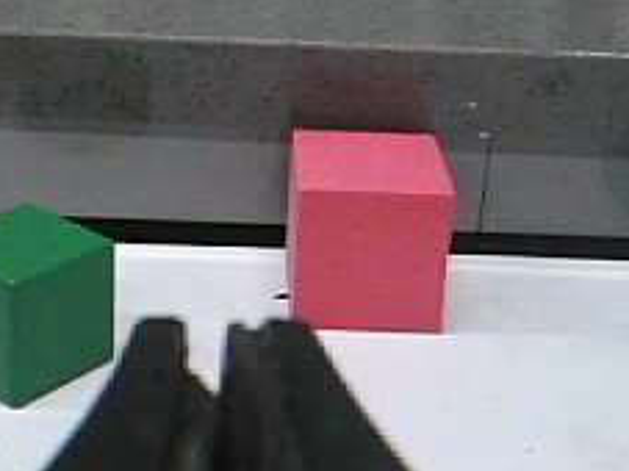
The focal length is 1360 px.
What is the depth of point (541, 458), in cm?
45.7
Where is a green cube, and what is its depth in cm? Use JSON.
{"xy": [23, 278], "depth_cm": 46.0}
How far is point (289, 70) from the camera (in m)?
0.567
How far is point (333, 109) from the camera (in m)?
0.574
